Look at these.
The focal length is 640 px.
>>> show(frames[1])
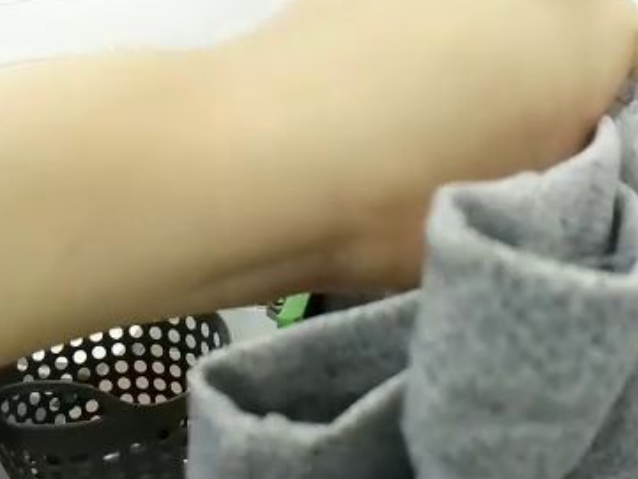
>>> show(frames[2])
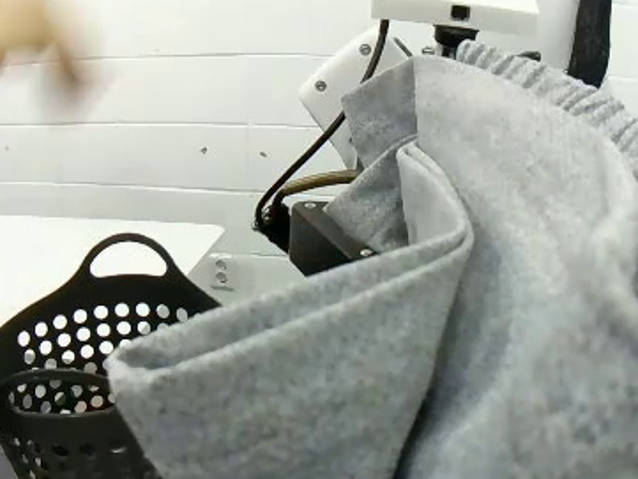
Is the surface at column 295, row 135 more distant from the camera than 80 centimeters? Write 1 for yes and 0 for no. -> 1
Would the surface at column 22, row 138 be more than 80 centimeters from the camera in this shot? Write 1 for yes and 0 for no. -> 1
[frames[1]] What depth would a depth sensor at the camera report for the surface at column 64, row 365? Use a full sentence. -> The z-distance from the camera to the surface at column 64, row 365 is 62 centimeters.
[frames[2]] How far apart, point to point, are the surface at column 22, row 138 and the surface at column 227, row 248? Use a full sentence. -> The real-world distance between the surface at column 22, row 138 and the surface at column 227, row 248 is approximately 76 centimeters.
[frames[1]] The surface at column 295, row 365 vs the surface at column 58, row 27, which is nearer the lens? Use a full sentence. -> In the depth comparison of the surface at column 295, row 365 and the surface at column 58, row 27, the closer one is the surface at column 295, row 365.
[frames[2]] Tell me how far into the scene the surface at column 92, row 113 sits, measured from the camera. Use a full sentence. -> The surface at column 92, row 113 appears at a camera distance of 181 centimeters.
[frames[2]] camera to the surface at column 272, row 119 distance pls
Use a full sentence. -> Along the camera's viewing axis, the surface at column 272, row 119 is 173 centimeters out.
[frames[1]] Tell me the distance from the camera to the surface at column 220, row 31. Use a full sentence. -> The scene depth at the surface at column 220, row 31 is 168 centimeters.
